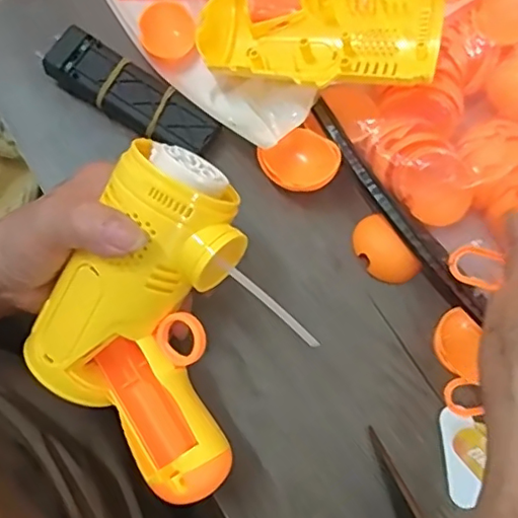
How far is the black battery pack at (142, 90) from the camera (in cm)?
35.6
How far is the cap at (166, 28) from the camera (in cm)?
36.8
